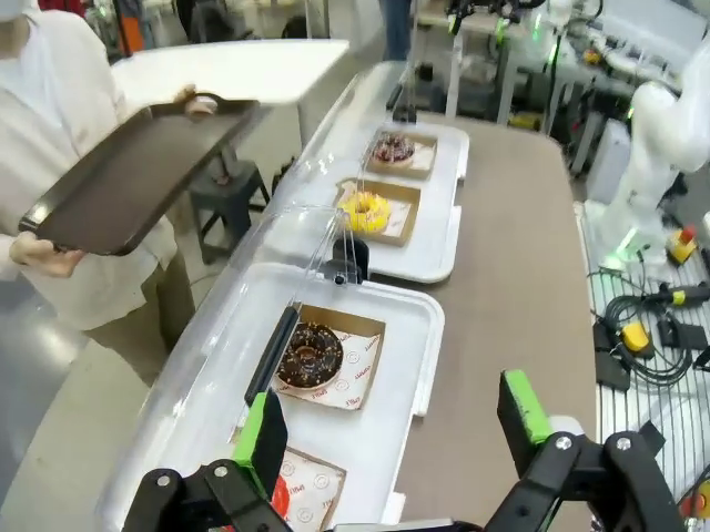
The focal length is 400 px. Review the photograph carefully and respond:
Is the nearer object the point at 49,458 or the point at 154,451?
the point at 154,451

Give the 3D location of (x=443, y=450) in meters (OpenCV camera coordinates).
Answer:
(0.106, 0.214, 0.443)

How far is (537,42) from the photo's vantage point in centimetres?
220.5

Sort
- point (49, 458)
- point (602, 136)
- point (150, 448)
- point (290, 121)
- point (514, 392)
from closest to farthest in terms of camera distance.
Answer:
point (514, 392), point (150, 448), point (49, 458), point (602, 136), point (290, 121)

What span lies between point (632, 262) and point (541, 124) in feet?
5.722

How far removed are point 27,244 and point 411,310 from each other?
0.538m

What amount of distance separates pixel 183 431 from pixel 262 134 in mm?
2328

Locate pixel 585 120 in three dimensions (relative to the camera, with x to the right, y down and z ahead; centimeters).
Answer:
(148.7, -98.0, 216.7)

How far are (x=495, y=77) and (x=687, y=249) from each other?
251.2 cm

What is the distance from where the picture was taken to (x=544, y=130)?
222.9 cm

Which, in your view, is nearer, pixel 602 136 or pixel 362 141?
pixel 362 141

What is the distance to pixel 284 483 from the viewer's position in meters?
0.394

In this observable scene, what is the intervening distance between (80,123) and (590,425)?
0.866m

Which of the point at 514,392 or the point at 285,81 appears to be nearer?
the point at 514,392

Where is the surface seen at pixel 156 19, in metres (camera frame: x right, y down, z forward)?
(-2.174, -2.785, 3.423)

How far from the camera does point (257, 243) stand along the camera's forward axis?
0.446 metres

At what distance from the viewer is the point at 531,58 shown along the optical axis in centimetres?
202.1

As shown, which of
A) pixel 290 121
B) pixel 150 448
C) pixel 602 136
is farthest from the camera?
pixel 290 121

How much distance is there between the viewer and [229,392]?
0.487m

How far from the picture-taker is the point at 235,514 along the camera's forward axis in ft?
0.266

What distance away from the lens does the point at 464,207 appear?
0.715 m

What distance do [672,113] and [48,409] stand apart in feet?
7.266

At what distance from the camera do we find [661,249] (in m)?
0.796
